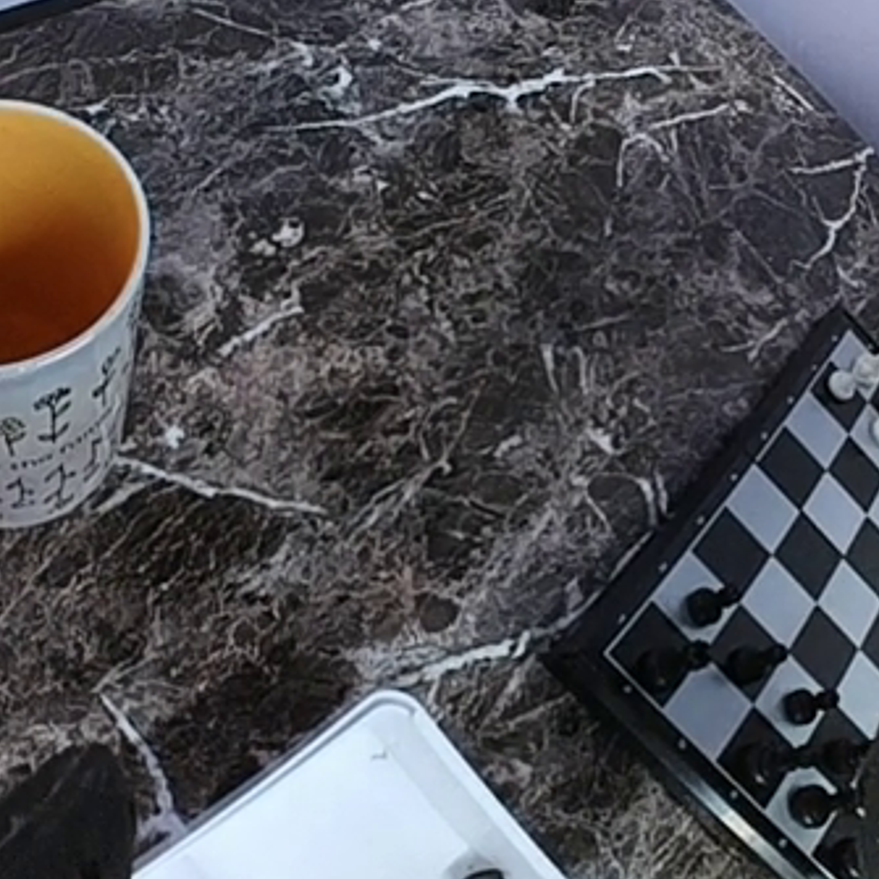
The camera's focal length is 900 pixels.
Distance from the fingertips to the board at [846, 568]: 13.6 inches.
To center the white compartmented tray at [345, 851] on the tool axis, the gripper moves 1.8 inches to the left and 7.1 inches down.
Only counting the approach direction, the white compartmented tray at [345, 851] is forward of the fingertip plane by 4.2 inches.
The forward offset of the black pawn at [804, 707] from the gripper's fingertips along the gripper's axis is 7.0 inches.
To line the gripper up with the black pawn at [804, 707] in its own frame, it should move 5.2 inches to the right and 7.6 inches down.
